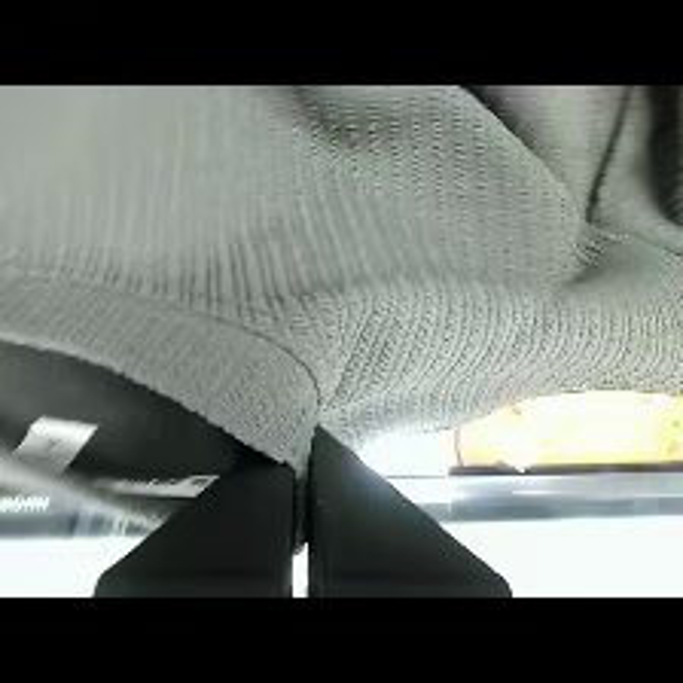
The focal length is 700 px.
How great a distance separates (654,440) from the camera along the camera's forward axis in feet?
0.94

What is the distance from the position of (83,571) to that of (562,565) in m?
0.21

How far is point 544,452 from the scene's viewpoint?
29.0 centimetres

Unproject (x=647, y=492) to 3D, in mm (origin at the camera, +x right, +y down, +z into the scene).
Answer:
(149, 48, 297)

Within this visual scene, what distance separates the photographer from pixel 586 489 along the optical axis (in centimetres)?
29.7

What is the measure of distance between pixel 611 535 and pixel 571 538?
1.7 cm

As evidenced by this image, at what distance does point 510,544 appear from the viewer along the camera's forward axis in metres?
0.31

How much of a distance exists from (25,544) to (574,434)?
0.759ft

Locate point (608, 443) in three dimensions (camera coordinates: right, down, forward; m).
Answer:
(0.129, 0.027, 0.289)

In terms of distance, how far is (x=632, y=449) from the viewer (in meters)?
0.29

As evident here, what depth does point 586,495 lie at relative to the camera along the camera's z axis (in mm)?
298

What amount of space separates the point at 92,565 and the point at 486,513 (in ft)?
0.56

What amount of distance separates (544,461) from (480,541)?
0.147 feet

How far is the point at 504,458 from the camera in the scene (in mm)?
291

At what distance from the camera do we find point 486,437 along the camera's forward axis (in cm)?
28.6

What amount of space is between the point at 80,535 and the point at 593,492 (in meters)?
0.22

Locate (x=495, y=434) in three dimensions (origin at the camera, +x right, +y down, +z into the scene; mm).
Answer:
(81, 23, 286)

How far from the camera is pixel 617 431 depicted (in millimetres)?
286
